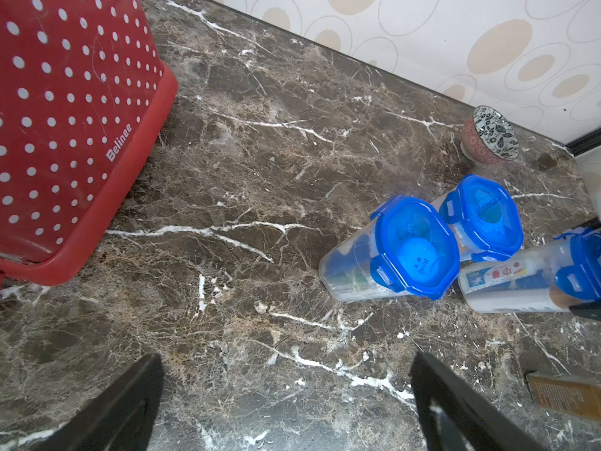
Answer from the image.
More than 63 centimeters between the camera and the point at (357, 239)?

no

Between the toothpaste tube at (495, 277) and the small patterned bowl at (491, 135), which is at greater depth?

the small patterned bowl

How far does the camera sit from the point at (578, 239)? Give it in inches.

11.4 inches

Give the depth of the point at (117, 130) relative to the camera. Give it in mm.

242 millimeters

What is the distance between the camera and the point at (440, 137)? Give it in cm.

54.1 centimeters

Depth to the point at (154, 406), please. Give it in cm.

8.7 centimeters

